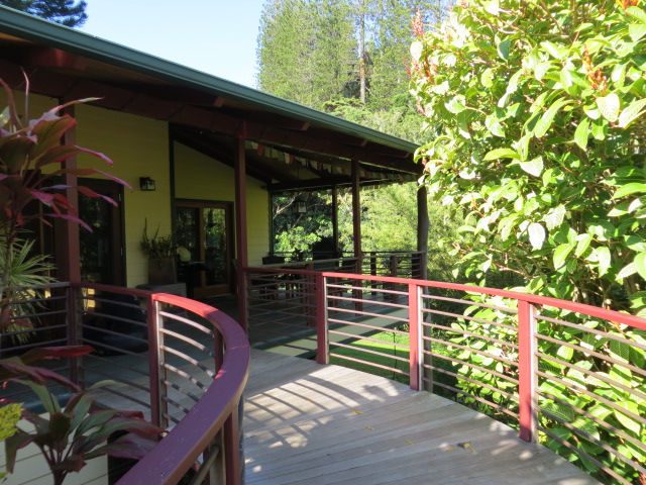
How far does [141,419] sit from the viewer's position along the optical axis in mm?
1852

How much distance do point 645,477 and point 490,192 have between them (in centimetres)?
193

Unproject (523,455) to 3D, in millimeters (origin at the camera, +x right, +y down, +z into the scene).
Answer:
(1161, 1231, 2898)

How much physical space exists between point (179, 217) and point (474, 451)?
710 centimetres

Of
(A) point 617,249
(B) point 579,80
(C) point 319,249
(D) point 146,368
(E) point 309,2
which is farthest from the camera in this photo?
(E) point 309,2

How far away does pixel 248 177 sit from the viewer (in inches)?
427

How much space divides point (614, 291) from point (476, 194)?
1254 millimetres

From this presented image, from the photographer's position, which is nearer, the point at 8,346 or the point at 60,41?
the point at 60,41

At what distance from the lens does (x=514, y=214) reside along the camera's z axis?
10.6ft

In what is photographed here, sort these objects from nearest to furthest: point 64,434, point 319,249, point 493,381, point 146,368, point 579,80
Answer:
point 64,434 → point 579,80 → point 493,381 → point 146,368 → point 319,249

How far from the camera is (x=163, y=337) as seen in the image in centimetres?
316

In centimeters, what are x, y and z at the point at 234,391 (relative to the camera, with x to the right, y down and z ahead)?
(-23, 38, 128)

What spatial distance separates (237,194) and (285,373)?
2.25 metres

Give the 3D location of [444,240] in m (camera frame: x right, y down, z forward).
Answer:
(1.02, -0.01, 4.21)

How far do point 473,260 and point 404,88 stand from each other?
77.1 feet

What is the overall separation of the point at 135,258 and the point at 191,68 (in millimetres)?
3709

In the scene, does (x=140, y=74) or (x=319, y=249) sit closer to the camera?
(x=140, y=74)

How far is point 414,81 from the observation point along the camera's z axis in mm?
4180

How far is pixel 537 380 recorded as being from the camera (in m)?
3.02

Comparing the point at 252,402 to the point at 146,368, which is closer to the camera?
the point at 252,402

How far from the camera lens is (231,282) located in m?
9.96

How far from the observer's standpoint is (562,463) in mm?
2793

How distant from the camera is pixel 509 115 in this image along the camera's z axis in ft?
10.0
